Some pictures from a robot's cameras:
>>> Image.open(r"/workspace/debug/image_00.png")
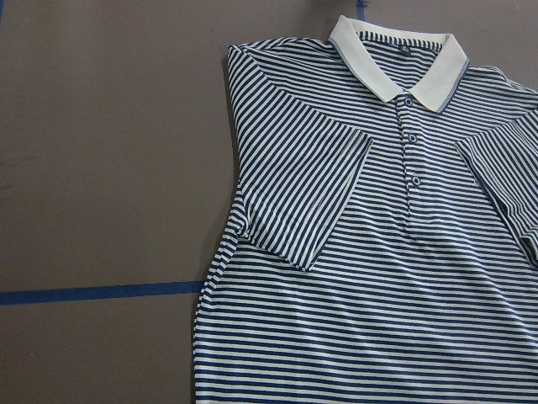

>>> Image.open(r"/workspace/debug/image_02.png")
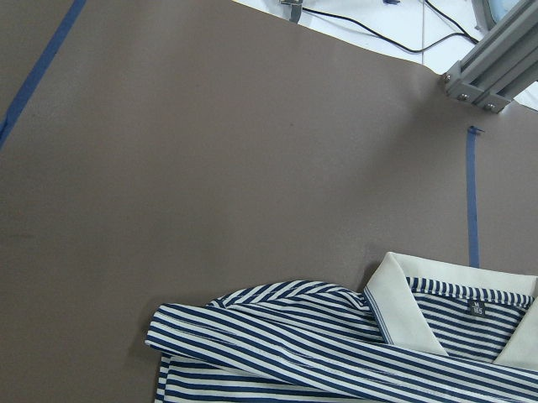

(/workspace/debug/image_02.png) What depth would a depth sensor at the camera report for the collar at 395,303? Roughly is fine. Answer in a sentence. The camera is separated from the collar at 395,303 by 30 centimetres.
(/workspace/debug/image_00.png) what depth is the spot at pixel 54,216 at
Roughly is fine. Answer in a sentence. The camera sees the spot at pixel 54,216 at a depth of 33 centimetres.
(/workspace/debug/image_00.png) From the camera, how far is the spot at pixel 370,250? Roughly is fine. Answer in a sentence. Looking through the camera, the spot at pixel 370,250 is about 38 centimetres away.
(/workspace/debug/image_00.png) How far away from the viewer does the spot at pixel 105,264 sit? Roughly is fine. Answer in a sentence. The spot at pixel 105,264 sits 33 centimetres from the camera.
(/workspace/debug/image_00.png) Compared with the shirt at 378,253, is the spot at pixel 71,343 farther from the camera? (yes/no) no
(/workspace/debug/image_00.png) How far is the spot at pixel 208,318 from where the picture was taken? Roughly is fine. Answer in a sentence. The scene depth at the spot at pixel 208,318 is 33 centimetres.
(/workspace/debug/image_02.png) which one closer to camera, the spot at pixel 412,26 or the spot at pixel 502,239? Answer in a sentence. Comparing the spot at pixel 412,26 with the spot at pixel 502,239, the nearer to the camera is the spot at pixel 502,239.
